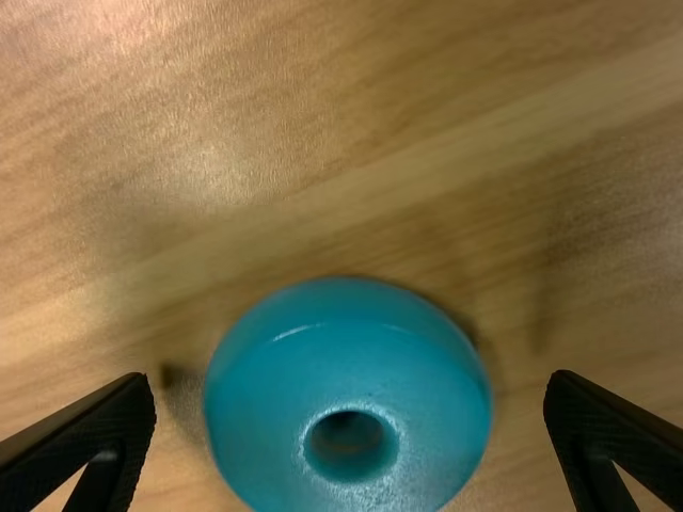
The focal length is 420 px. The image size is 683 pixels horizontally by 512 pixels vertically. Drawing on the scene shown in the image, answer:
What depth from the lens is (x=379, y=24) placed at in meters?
0.076

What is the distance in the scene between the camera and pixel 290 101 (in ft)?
0.263

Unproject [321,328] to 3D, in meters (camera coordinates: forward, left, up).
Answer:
(0.075, 0.004, -0.013)

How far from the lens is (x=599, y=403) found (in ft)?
0.227

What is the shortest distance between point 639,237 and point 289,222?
3.05 inches

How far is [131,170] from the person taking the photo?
0.084m

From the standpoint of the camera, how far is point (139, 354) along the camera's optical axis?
0.098 m

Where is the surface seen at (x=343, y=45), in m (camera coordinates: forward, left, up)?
(0.077, 0.000, 0.039)

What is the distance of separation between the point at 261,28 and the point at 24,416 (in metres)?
0.108

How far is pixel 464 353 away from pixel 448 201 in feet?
0.103

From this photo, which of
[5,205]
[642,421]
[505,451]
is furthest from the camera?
[505,451]

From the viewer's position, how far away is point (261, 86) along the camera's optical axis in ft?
0.260

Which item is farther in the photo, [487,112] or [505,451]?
[505,451]

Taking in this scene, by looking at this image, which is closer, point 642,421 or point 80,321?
point 642,421

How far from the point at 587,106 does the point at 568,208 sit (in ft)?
0.068

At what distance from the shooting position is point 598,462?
0.219 feet

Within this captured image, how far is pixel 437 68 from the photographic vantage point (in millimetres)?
79
